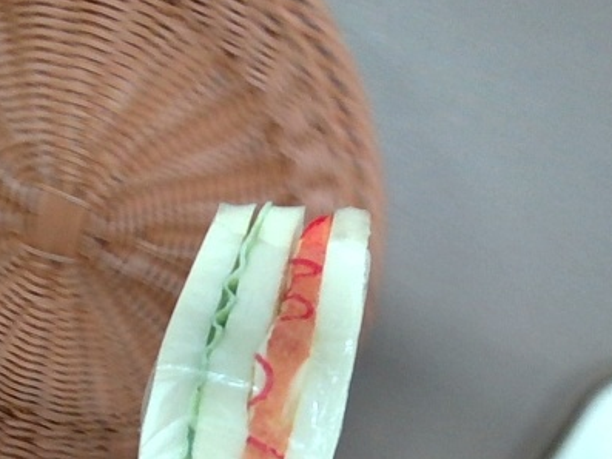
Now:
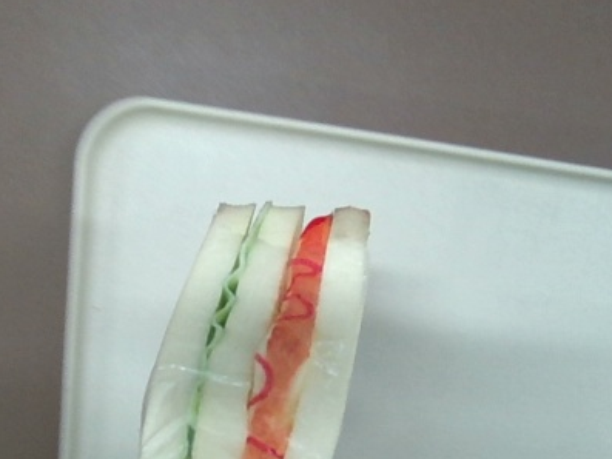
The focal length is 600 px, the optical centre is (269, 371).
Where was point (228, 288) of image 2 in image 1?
moved
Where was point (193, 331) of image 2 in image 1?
moved
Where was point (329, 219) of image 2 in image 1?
moved
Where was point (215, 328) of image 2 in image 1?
moved
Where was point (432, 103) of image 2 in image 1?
out of view
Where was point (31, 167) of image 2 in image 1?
[533, 383]
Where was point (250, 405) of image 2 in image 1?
moved
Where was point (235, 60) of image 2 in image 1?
out of view
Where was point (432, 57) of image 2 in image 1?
out of view
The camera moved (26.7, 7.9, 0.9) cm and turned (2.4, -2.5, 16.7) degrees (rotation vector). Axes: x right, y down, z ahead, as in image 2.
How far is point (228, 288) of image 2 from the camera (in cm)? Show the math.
Same point in image 1: it moved, so can't triangulate
Depth by eye ~ 16.1 cm
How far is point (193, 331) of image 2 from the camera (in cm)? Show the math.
Same point in image 1: it moved, so can't triangulate
Depth by eye ~ 15.1 cm
